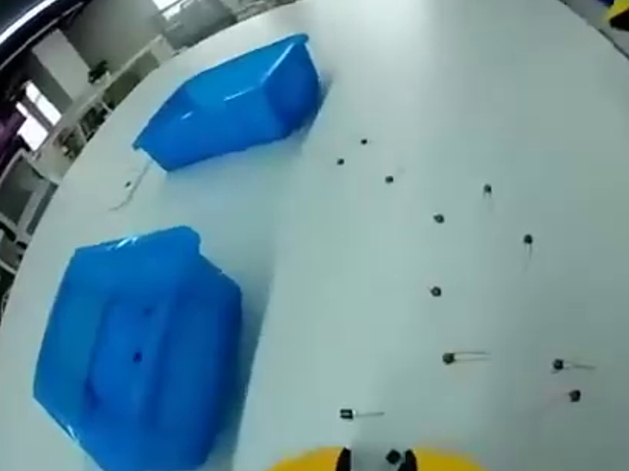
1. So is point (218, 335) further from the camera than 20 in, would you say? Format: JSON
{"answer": false}
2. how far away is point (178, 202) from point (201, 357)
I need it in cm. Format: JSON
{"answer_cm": 16.9}
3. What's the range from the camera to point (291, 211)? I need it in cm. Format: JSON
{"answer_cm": 20.2}
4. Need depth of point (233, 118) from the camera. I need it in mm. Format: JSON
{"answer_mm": 242}
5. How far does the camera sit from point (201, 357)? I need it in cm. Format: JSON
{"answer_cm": 14.1}
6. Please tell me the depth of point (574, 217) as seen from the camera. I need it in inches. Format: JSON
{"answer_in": 5.1}
